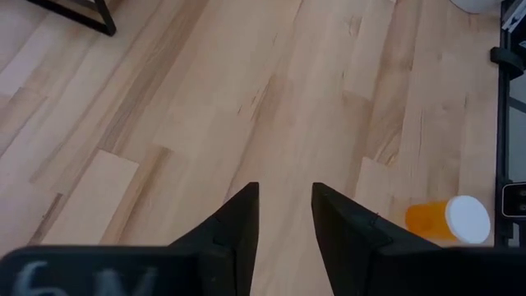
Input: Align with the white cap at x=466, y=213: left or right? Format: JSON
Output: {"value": "right"}
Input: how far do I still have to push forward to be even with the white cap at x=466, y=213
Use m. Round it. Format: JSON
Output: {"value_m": 0.13}
